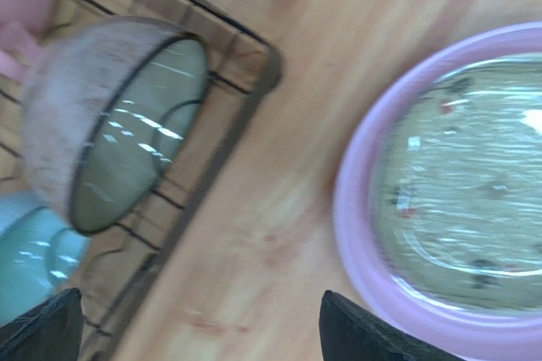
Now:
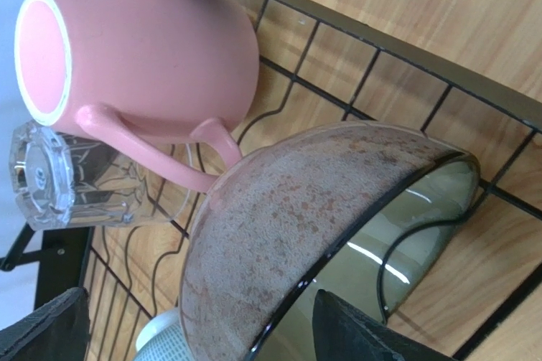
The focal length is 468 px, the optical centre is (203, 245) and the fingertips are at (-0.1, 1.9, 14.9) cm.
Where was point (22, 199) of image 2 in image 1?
out of view
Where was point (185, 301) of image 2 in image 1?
[34, 125]
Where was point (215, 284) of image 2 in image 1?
[59, 103]
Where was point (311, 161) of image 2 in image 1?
[115, 27]
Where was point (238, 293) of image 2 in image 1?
[76, 104]
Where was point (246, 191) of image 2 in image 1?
[75, 45]
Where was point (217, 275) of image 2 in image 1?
[60, 97]
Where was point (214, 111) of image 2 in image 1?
[18, 14]
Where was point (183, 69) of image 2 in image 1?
out of view
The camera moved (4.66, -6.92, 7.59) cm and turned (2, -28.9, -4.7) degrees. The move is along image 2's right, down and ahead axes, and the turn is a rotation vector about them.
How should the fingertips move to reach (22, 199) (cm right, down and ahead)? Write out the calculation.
Same point in image 1: out of view, so can't triangulate
Estimated depth ≈ 28.7 cm
Right of the camera = (x − centre x) × depth / focal length = (22 − 203) × 28.7 / 468 = -11.1 cm
Down from the camera = (y − centre y) × depth / focal length = (199 − 245) × 28.7 / 468 = -2.8 cm
Offset = (right, down, depth) − fingertips = (-11.1, -2.8, 28.7) − (-0.1, 1.9, 14.9) = (-11.0, -4.7, 13.8) cm
Between the fingers? no
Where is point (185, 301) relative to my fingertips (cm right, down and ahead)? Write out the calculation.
Same point in image 1: (34, 125)
Lens distortion: small
Without the rotation = (34, 125) rotated by (-2, 28.9, 4.7) degrees = (287, 144)
Parallax in y = 144 − 301 = -157 px
Pixels from centre = 144 − 245 = -101 px
Depth = (focal length × move down − pixels from centre × move ahead) / parallax = (468 × (-6.92) − (-101) × 7.59) / (-157) = (-3238.56 − (-766.59)) / (-157) = -2471.97 / (-157) = 15.7 cm
Right of the camera = (x − centre x) × depth / focal length = (185 − 203) × 15.7 / 468 = -0.6 cm
Down from the camera = (y − centre y) × depth / focal length = (301 − 245) × 15.7 / 468 = 1.9 cm
Offset = (right, down, depth) − fingertips = (-0.6, 1.9, 15.7) − (-0.1, 1.9, 14.9) = (-0.5, 0.0, 0.8) cm
Between the fingers? maybe
